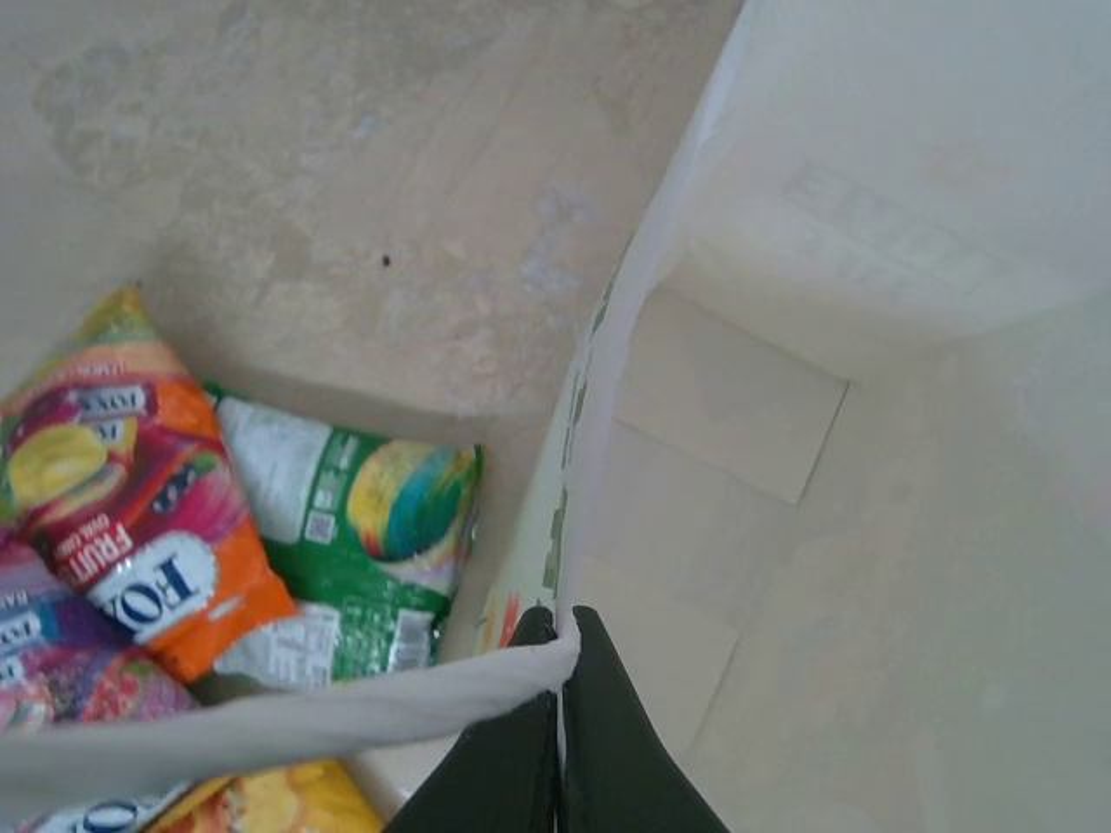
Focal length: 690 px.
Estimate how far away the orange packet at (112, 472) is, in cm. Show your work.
Actual size ≈ 15.4 cm
Edge pixels: (42, 367), (228, 644)
Size in the image = √((228 - 42)² + (644 - 367)²) = 334 px
Distance from the camera = focal length · actual size / size in the image = 690 · 15.4 / 334 = 31.8 cm
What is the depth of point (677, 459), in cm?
33.6
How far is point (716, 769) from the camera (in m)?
0.319
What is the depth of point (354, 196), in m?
0.355
